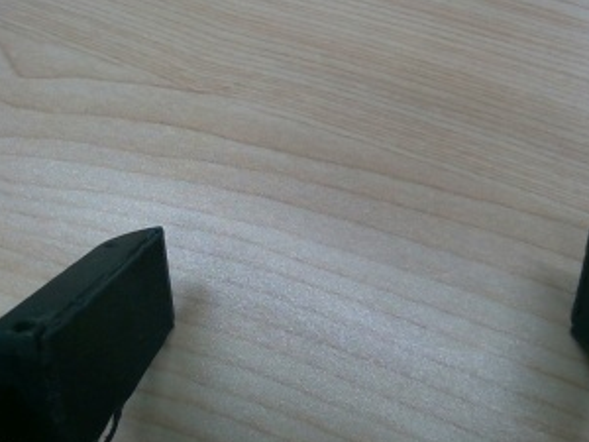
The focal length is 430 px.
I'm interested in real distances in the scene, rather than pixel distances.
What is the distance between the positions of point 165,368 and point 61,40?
115mm

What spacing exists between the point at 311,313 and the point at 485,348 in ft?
0.13

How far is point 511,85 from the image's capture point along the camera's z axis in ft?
0.40

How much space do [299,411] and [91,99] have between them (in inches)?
4.24

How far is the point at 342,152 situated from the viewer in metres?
0.12

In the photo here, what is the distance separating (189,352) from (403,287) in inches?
2.00

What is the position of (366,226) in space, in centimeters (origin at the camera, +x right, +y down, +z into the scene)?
(1.8, 0.1, 10.7)

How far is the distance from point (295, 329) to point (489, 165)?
0.07m

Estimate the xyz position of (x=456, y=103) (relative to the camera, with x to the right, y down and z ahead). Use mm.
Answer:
(48, -35, 122)

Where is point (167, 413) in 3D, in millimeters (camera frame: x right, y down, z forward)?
(-26, 41, 92)

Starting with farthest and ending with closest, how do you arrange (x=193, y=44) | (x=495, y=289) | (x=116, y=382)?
1. (x=193, y=44)
2. (x=495, y=289)
3. (x=116, y=382)

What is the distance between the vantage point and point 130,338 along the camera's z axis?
0.07 m

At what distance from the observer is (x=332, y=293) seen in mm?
100

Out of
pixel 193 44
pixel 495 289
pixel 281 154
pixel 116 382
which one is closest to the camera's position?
pixel 116 382

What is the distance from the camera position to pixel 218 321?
0.10m

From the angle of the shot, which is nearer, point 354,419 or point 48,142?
point 354,419

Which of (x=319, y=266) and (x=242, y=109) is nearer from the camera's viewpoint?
(x=319, y=266)

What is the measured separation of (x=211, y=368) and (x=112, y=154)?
66 mm

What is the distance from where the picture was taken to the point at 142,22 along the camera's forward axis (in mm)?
147

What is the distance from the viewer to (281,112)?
0.12 metres

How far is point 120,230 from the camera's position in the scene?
0.11 meters

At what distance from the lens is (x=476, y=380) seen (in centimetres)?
8.9

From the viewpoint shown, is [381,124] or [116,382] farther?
[381,124]
